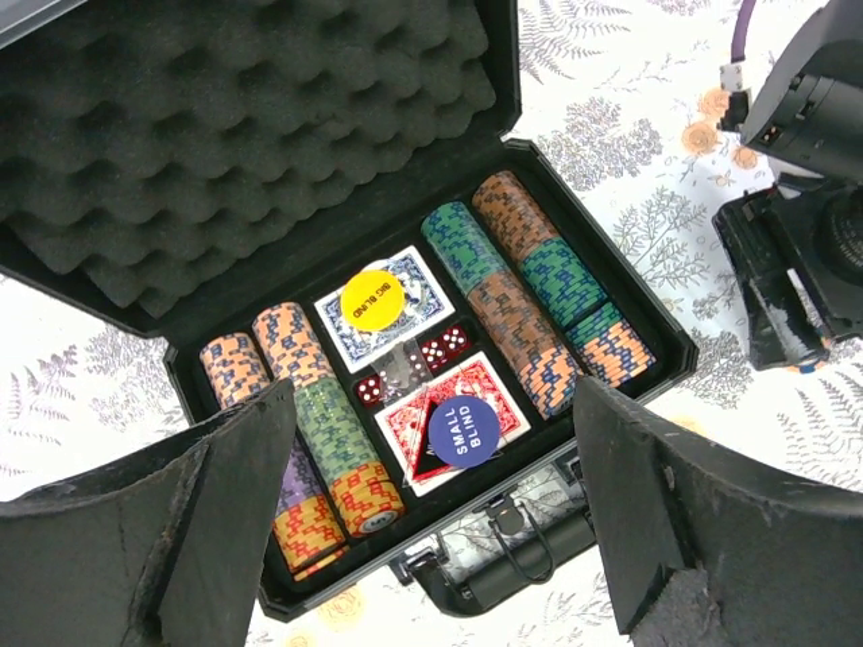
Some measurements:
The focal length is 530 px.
How far back from the lens is the yellow round button @ (372, 297) (cm)?
Answer:
The distance from the camera to the yellow round button @ (372, 297) is 39.0cm.
Relative to the gripper, is the yellow round button @ (372, 297) on the left?
Answer:
yes
